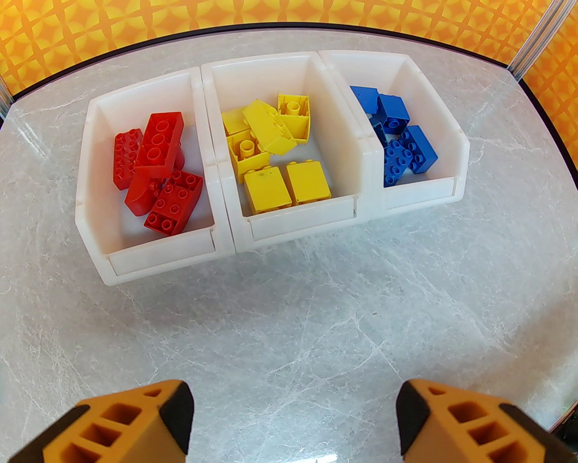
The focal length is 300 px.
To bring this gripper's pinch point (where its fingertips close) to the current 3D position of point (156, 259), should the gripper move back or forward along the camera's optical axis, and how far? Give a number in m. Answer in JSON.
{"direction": "forward", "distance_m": 0.135}

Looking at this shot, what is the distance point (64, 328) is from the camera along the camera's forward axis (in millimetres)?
231

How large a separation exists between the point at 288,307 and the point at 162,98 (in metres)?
0.24

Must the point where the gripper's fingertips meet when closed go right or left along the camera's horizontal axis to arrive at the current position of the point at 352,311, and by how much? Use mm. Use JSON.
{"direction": "right", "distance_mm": 64}

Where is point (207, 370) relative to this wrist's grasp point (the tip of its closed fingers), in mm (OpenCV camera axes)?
(-64, 64, 146)

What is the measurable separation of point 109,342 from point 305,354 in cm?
18.2

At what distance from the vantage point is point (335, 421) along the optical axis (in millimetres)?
231

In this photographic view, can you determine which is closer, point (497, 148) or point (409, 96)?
point (409, 96)

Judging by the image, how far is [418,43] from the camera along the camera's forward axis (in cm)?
43.9

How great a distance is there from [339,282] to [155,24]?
0.49 metres

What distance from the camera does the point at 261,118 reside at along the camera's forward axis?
0.806 ft

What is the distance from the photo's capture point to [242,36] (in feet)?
1.27

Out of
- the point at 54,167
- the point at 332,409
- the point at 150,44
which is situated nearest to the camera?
the point at 332,409

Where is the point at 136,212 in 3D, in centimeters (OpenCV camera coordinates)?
(-14.6, -2.9, 26.5)

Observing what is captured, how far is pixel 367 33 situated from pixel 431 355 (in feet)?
1.71

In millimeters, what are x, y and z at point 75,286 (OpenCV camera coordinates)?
(-216, 45, 246)

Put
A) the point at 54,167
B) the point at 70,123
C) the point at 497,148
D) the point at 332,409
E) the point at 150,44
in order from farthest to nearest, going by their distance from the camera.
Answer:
the point at 150,44, the point at 497,148, the point at 70,123, the point at 54,167, the point at 332,409

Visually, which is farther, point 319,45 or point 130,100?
point 319,45

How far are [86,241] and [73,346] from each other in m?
0.12

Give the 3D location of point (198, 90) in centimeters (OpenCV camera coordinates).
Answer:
(-8.0, -13.6, 23.7)

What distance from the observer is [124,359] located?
0.758ft

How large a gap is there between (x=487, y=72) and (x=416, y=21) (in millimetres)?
191

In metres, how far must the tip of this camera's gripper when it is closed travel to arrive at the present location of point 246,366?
0.17

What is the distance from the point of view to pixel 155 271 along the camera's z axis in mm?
231

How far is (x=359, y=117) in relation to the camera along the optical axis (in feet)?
0.79

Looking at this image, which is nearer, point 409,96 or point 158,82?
point 158,82

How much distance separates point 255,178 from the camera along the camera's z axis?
0.26 metres
